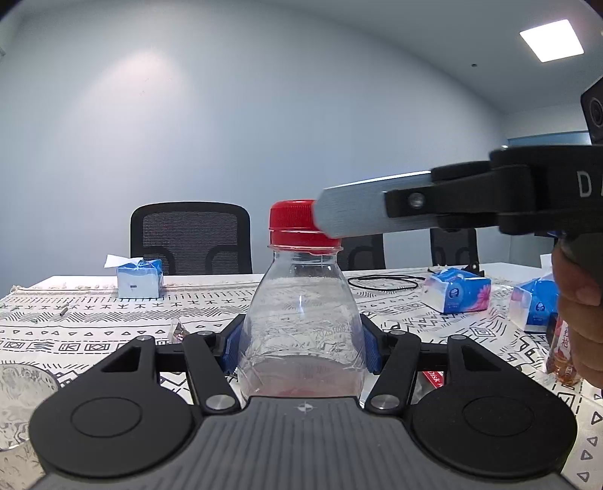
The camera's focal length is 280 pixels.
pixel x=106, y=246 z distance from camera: 1.33 metres.
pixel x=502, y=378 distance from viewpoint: 0.06 metres.
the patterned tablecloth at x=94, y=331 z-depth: 0.35 metres.
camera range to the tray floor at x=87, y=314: Not in frame.
